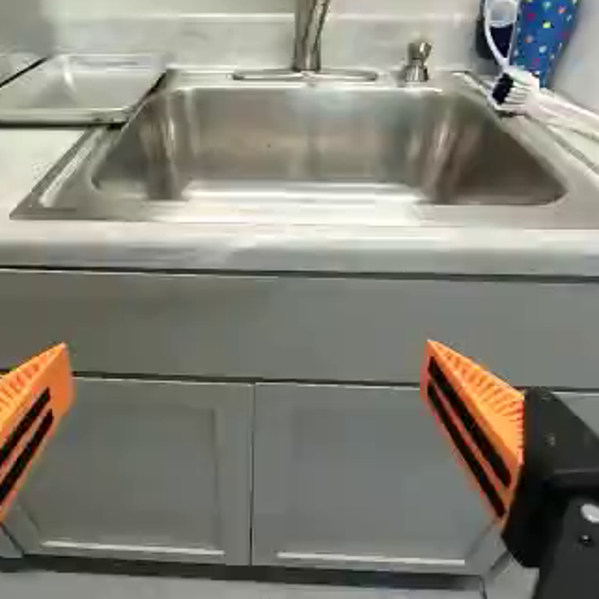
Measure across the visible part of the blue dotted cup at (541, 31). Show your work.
Physical size ~ 8.5 cm
Edges: (515, 24), (569, 40)
Size in pixels = sqrt((569 - 515)**2 + (40 - 24)**2) = 56 px
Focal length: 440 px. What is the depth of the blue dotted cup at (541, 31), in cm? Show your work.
Distance from the camera = focal length * physical size / size in pixels = 440 * 8.5 / 56 = 66.8 cm
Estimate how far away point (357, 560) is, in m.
0.805
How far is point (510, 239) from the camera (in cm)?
40.0
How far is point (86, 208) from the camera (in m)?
0.450
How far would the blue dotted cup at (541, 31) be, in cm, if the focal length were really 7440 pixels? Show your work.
Distance from the camera = focal length * physical size / size in pixels = 7440 * 8.5 / 56 = 1129.3 cm
